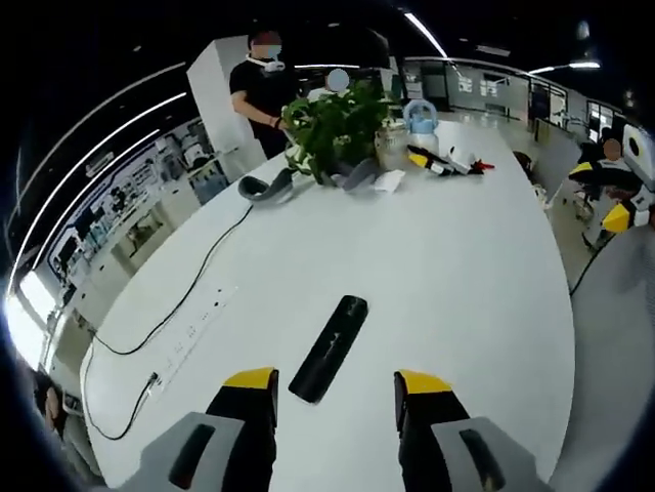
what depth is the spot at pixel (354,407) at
20.0 centimetres.
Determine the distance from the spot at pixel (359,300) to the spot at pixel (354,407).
13.9 centimetres.
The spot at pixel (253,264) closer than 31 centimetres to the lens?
No.
